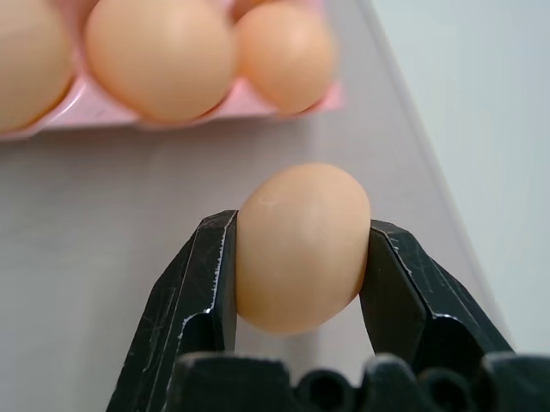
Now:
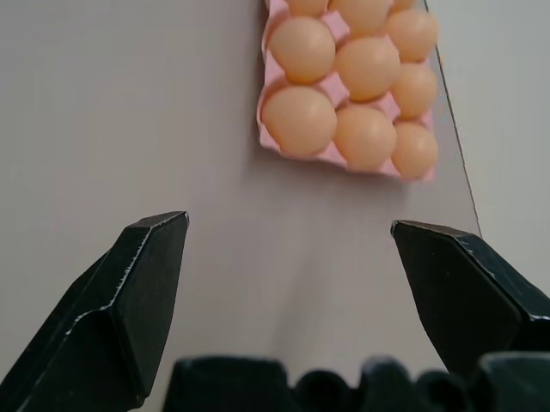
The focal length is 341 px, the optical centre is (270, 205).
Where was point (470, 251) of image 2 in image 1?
on the gripper
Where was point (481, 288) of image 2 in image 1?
on the gripper
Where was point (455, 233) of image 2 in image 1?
on the gripper
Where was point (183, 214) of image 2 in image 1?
on the gripper
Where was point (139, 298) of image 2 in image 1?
on the gripper
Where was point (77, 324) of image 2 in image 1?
on the gripper
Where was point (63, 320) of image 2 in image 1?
on the gripper
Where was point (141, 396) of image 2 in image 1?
on the gripper
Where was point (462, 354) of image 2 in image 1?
on the gripper
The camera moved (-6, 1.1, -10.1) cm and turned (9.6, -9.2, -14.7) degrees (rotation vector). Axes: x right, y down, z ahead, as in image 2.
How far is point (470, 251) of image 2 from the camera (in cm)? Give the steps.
In image 1: it moves with the camera, so can't triangulate
Depth: about 6.9 cm
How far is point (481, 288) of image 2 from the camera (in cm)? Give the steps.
In image 1: it moves with the camera, so can't triangulate
Depth: about 6.4 cm
